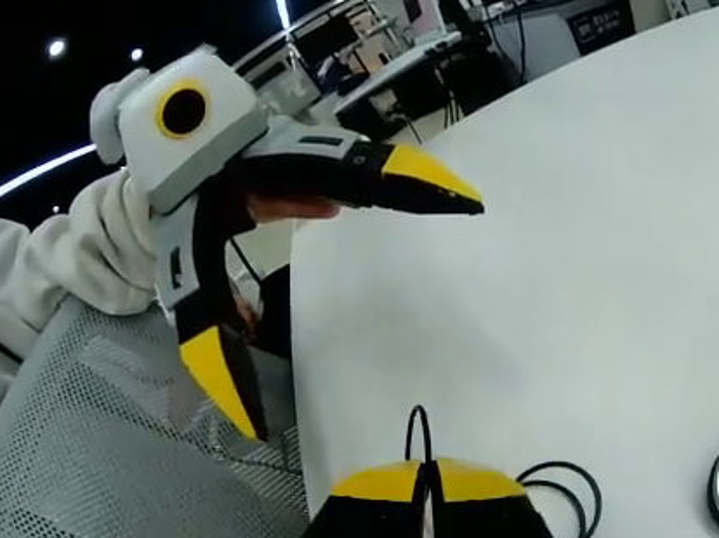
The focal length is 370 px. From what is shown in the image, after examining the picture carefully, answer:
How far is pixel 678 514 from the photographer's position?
0.230ft

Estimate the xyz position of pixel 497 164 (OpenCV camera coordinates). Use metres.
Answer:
(0.135, -0.107, 0.339)

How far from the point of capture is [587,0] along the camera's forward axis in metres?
1.30

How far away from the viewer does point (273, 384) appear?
0.917 ft

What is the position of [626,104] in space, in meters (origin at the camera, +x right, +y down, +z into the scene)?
(0.272, -0.182, 0.285)

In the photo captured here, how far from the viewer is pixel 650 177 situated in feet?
0.65

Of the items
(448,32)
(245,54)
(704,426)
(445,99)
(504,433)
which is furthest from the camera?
(245,54)

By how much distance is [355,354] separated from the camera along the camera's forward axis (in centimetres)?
25.6

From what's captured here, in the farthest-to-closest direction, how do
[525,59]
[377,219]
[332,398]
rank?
[525,59] → [377,219] → [332,398]

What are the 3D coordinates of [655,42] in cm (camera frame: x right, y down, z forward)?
(47.0, -40.0, 37.5)

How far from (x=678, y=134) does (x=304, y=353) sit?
0.37 m

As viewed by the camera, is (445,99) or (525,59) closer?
(525,59)

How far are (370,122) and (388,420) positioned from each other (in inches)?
153.63

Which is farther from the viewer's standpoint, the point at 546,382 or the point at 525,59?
the point at 525,59

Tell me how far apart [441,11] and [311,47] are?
3.26 metres

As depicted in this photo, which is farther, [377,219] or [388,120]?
[388,120]

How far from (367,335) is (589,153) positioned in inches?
9.60

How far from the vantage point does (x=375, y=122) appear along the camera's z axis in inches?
147.21

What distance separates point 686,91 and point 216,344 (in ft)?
1.53

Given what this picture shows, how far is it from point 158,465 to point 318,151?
0.677 feet

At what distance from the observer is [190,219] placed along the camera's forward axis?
17.2cm

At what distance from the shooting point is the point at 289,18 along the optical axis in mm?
4538

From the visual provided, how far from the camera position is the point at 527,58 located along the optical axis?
187.0 centimetres
